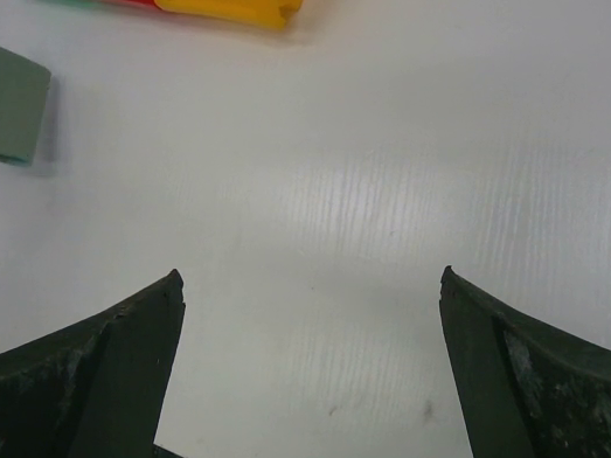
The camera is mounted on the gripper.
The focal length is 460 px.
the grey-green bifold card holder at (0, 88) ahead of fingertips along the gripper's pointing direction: 265 mm
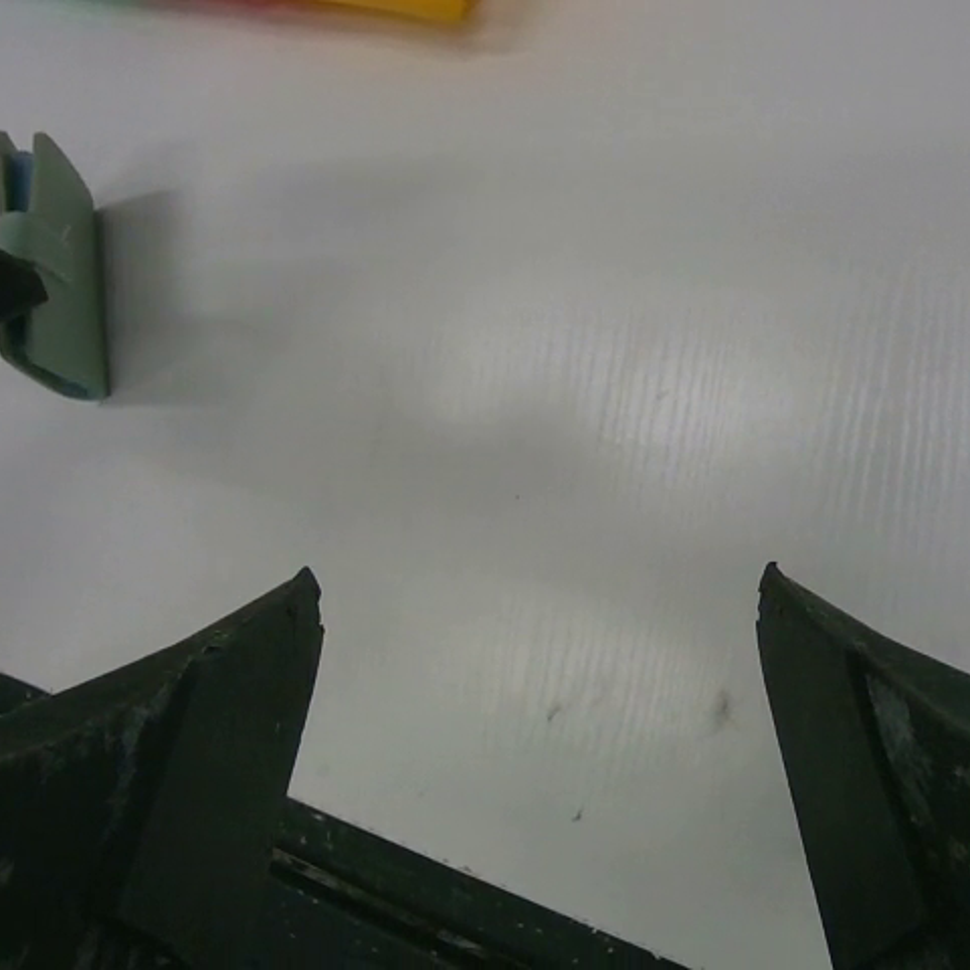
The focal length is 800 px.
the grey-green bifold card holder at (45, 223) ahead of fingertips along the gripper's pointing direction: 239 mm
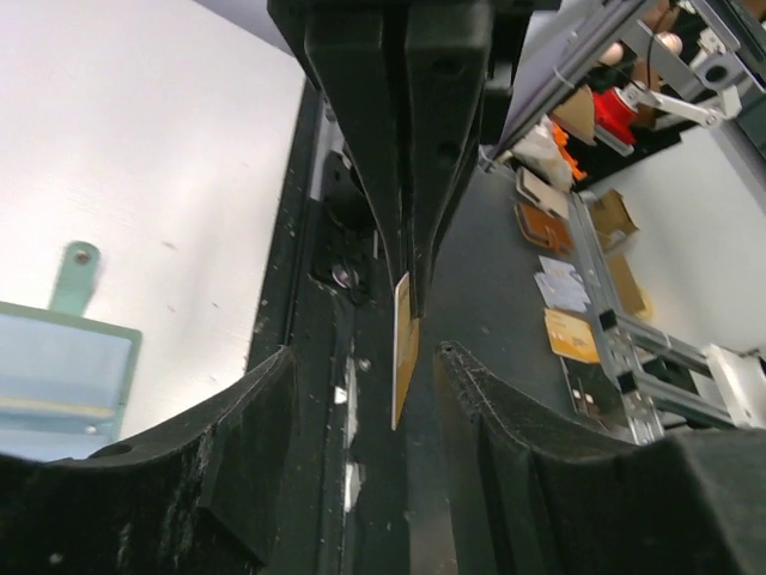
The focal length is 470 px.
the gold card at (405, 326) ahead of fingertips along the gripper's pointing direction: 35 mm
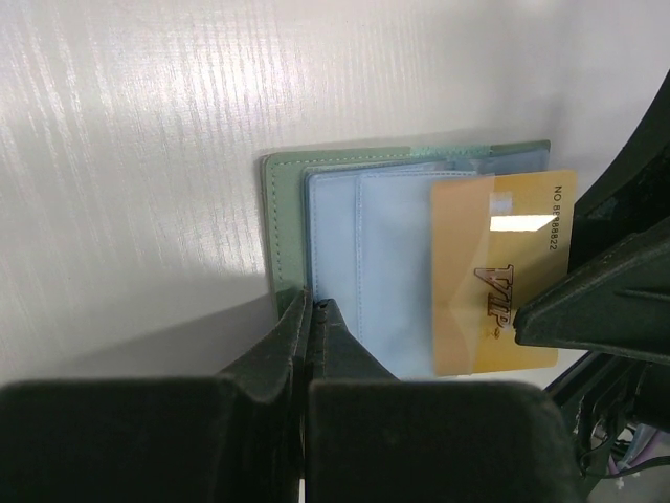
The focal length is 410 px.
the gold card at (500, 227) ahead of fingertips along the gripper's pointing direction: 23 mm
